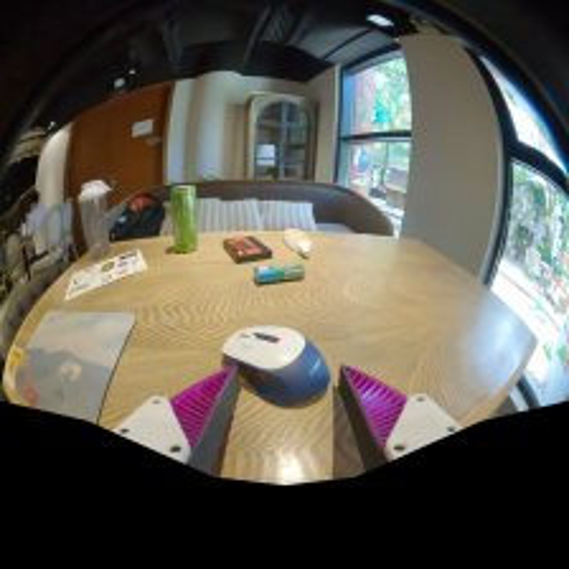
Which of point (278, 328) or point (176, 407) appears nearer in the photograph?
point (176, 407)

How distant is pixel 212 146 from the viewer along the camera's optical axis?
224.4 centimetres

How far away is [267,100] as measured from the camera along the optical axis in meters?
1.891

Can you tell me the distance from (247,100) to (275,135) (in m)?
0.687

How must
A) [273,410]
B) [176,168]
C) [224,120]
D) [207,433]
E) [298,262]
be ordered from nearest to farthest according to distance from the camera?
[207,433]
[273,410]
[298,262]
[224,120]
[176,168]

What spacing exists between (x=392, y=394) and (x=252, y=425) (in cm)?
11.7

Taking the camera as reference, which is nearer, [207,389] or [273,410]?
[207,389]

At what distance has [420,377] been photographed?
0.200 m

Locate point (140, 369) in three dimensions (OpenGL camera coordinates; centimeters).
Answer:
(-15.6, -9.3, -18.9)

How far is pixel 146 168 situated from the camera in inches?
88.21

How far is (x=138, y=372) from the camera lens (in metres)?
0.185

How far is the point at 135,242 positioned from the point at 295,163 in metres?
2.487

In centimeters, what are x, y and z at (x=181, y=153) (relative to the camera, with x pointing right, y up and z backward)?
(-132.8, 167.6, -226.5)

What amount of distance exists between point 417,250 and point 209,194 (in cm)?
130.5

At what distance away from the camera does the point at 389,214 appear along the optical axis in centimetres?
163.3

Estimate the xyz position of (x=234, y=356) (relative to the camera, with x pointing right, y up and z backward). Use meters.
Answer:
(-0.046, -0.067, -0.194)

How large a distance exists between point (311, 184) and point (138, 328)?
1.487 metres

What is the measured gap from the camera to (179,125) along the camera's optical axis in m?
2.053

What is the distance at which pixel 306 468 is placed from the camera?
0.403ft

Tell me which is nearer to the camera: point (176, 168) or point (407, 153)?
point (407, 153)

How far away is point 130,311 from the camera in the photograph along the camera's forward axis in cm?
27.4

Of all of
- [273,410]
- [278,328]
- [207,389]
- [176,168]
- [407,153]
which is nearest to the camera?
[207,389]

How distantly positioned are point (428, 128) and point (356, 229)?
34.80 inches
